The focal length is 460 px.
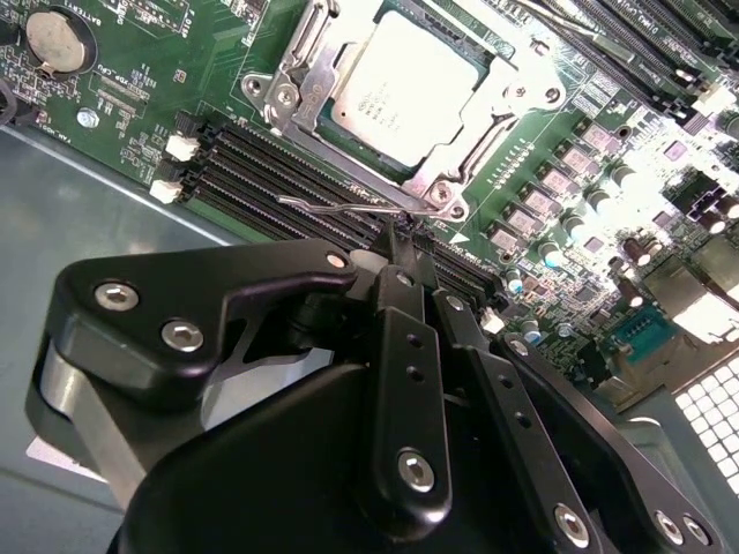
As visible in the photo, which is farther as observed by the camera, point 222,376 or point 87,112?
point 87,112

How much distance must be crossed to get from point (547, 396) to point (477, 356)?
2.1 cm

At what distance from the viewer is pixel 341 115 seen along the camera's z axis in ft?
0.54

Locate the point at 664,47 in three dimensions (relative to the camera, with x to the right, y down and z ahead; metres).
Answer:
(0.099, -0.076, 0.151)

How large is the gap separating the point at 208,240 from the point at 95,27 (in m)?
0.09

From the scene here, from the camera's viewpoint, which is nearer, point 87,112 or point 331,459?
point 331,459

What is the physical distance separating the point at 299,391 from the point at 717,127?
0.18m

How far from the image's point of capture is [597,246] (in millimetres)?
196

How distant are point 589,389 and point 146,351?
0.722ft

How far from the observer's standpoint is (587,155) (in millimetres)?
171

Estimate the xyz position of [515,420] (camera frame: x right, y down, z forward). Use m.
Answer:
(0.027, 0.027, 0.083)

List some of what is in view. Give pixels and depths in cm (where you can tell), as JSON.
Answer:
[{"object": "cpu cover", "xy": [491, 115], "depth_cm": 16.5}, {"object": "thin wire lever", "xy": [348, 208]}]

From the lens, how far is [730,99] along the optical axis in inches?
5.76

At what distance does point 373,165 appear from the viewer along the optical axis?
0.602 ft

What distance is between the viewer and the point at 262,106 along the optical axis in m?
0.17

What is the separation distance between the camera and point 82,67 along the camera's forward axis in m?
0.17

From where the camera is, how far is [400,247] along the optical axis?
145mm

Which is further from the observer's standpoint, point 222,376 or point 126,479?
point 222,376
